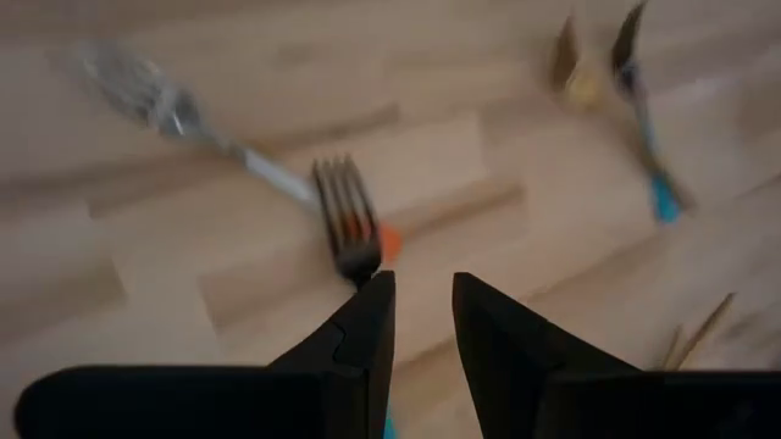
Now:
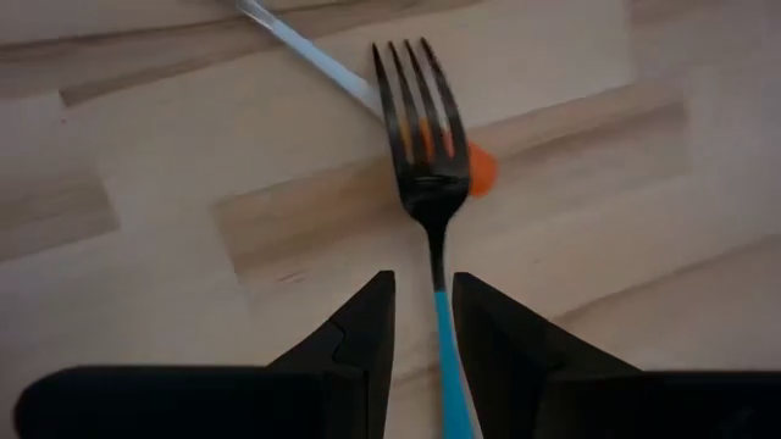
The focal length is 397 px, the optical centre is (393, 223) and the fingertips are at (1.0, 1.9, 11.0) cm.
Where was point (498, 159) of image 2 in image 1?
[401, 234]
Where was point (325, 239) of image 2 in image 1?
[281, 299]
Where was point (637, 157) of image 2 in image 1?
[494, 227]
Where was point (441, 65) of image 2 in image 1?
[359, 173]
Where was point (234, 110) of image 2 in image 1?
[214, 212]
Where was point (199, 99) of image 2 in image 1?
[189, 206]
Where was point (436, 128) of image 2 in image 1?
[358, 216]
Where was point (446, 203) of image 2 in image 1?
[368, 266]
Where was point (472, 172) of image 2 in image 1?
[384, 245]
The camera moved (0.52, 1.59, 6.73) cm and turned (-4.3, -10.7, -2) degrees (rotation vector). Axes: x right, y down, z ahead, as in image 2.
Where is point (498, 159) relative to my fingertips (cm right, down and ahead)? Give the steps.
Match in image 1: (401, 234)
Lens distortion: small
With the camera's turn undone = (401, 234) rotated by (4.3, 10.7, 2) degrees = (477, 206)
Parallax in y = 206 - 159 = 47 px
Pixels from centre = 206 - 223 = -17 px
Depth = (focal length * move down - pixels from centre * move ahead) / parallax = (397 * 1.59 - (-17) * 6.73) / 47 = (631.23 - (-114.41)) / 47 = 745.64 / 47 = 15.9 cm
Right of the camera = (x - centre x) * depth / focal length = (498 - 393) * 15.9 / 397 = 4.2 cm
Down from the camera = (y - centre y) * depth / focal length = (159 - 223) * 15.9 / 397 = -2.6 cm
From the fingertips = (right, down, depth) - fingertips = (4.2, -2.6, 15.9) - (1.0, 1.9, 11.0) = (3.2, -4.5, 4.9) cm
Would the fingertips close on that exact spot? no
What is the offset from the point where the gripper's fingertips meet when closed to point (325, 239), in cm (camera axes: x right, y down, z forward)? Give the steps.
Match in image 1: (281, 299)
Lens distortion: small
With the camera's turn undone = (281, 299) rotated by (4.3, 10.7, 2) degrees = (357, 264)
Parallax in x = 357 - 325 = 32 px
Pixels from centre = 357 - 393 = -36 px
Depth = (focal length * move right - pixels from centre * move ahead) / parallax = (397 * 0.52 - (-36) * 6.73) / 32 = (206.44 - (-242.28)) / 32 = 448.72 / 32 = 14.0 cm
Right of the camera = (x - centre x) * depth / focal length = (325 - 393) * 14.0 / 397 = -2.4 cm
Down from the camera = (y - centre y) * depth / focal length = (239 - 223) * 14.0 / 397 = 0.6 cm
From the fingertips = (right, down, depth) - fingertips = (-2.4, 0.6, 14.0) - (1.0, 1.9, 11.0) = (-3.4, -1.3, 3.0) cm
Would the fingertips close on that exact spot? no
